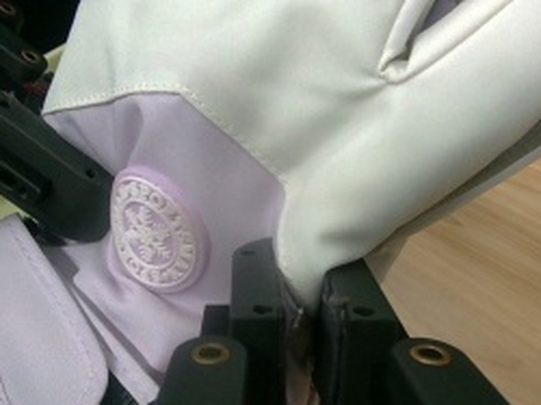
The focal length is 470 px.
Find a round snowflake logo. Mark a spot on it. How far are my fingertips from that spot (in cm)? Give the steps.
Where the fingertips would meet: at (283, 287), depth ≈ 11.2 cm
Round snowflake logo: at (159, 232), depth ≈ 9.9 cm
Forward = object depth − fingertip depth = 9.9 − 11.2 = -1.3 cm
Right of the fingertips ≈ -2.7 cm
Down from the fingertips ≈ -1.2 cm
Total distance = √(forward² + right² + down²) = √((-1.3)² + (-2.7)² + (-1.2)²) = 3.2 cm
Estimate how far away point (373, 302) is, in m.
0.081
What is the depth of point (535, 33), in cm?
6.7
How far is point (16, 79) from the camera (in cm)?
14.0
